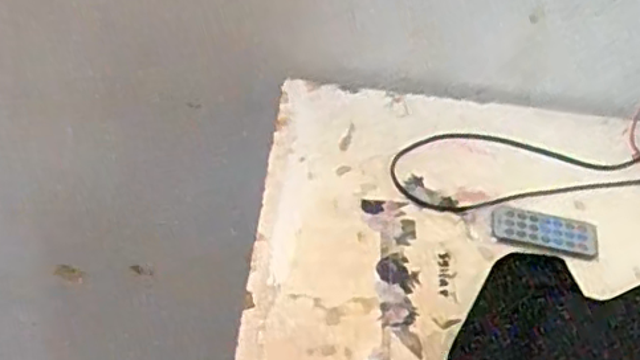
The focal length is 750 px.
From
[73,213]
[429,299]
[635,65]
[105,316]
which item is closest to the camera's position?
[429,299]

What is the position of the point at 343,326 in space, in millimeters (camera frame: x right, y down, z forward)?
(17, 104, 527)

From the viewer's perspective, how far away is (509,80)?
2.532 ft

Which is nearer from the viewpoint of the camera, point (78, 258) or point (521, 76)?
point (521, 76)

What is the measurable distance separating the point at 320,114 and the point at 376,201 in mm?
124

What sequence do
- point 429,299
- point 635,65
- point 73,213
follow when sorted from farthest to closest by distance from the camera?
1. point 73,213
2. point 635,65
3. point 429,299

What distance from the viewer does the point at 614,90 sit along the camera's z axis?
0.756m

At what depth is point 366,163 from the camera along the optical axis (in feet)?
2.173

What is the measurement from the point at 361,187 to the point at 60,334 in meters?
0.660

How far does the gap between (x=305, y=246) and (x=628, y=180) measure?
12.02 inches

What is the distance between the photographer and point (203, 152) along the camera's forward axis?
0.890 metres

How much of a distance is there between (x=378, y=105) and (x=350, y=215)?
161mm

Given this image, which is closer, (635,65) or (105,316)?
(635,65)

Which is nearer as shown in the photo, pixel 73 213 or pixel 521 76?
pixel 521 76

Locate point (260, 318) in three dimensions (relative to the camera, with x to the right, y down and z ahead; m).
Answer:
(-0.043, 0.099, 0.529)

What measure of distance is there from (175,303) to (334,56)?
1.598ft

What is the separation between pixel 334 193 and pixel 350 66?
186 mm

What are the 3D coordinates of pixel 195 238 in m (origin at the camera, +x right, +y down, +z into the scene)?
(-0.165, 0.079, 0.994)

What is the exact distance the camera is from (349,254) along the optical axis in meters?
0.571

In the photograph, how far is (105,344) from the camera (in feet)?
3.621

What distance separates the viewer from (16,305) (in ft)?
3.480

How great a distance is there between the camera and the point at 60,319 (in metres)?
1.086

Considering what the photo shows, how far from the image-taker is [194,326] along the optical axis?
1.083 meters
